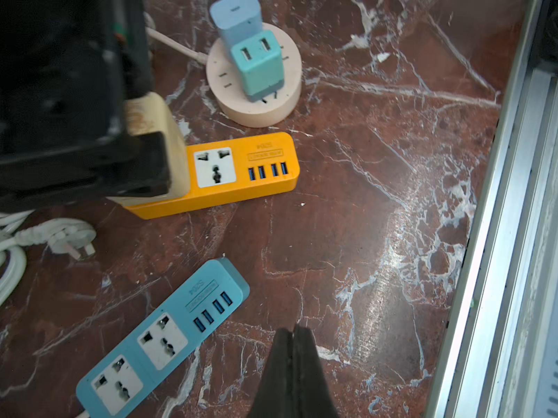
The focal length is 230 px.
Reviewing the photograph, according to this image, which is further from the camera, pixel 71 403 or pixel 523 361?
pixel 71 403

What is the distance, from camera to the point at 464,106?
26.0 cm

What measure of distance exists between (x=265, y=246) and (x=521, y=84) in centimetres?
35.1

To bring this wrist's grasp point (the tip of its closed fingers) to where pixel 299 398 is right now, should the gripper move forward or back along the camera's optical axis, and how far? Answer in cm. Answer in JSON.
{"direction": "back", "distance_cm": 3.2}

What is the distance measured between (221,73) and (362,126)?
163 millimetres

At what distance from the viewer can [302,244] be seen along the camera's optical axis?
9.82 inches

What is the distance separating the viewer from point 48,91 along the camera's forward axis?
0.257 feet

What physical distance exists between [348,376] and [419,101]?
0.29 metres

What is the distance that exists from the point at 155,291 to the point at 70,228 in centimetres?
9.5

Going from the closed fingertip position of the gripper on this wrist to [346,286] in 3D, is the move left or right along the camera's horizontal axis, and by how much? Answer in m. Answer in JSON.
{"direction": "right", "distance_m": 0.065}

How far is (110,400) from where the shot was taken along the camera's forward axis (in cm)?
21.1

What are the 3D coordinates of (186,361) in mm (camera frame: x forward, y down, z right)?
(240, 142, -92)

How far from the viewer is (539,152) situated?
0.25 meters

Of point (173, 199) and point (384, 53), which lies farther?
point (384, 53)

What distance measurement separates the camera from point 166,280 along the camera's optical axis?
25.2cm

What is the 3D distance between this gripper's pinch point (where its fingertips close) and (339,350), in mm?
170

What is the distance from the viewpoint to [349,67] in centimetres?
27.5

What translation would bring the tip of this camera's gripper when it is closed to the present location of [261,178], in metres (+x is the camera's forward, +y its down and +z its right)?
(0.129, -0.078, -0.022)

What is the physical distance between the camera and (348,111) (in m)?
0.27

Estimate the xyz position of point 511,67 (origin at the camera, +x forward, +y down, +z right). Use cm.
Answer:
(26.4, -16.1, 28.1)

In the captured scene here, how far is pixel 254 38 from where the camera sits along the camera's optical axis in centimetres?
20.2

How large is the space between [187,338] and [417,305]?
22.6cm

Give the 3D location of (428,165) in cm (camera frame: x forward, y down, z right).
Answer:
(25.3, -4.6, 16.9)

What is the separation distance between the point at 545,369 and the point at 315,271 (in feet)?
0.80

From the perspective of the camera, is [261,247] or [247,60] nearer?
[247,60]
